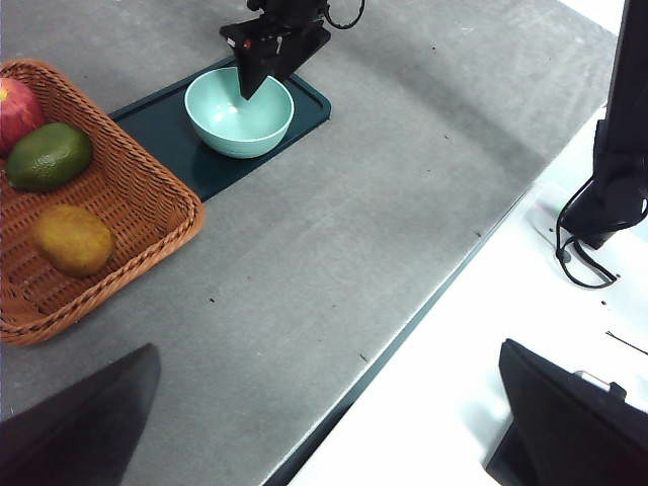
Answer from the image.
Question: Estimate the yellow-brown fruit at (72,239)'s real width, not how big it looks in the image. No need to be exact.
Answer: About 7 cm

